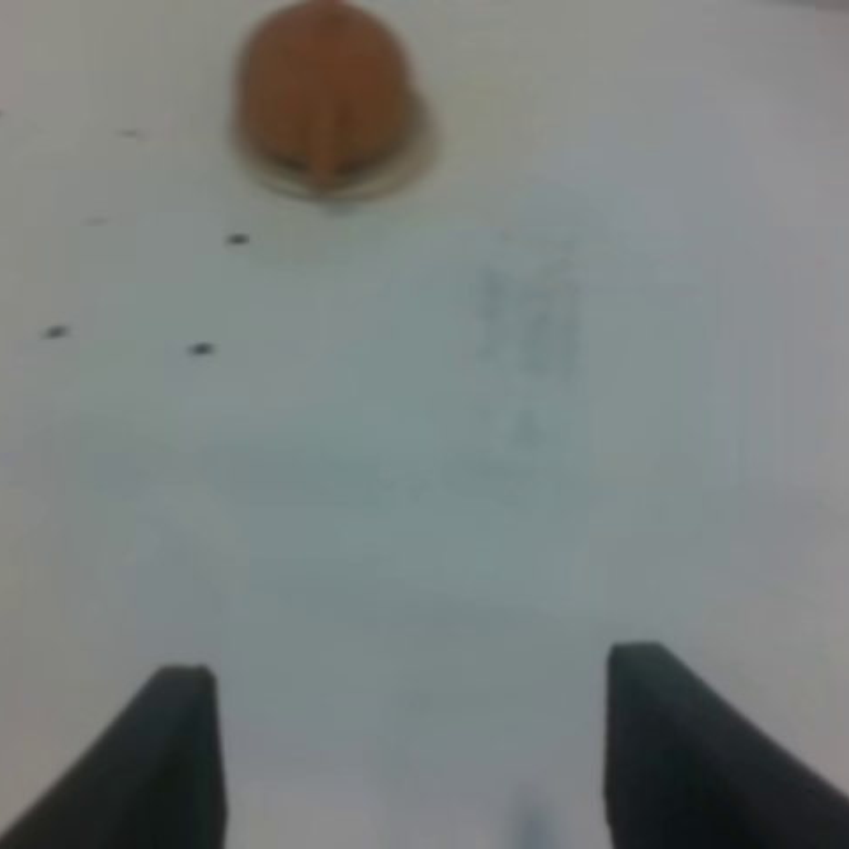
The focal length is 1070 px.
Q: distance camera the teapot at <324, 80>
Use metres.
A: 0.502 metres.
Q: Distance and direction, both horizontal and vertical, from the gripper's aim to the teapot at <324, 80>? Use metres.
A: 0.009 metres to the left, then 0.028 metres up.
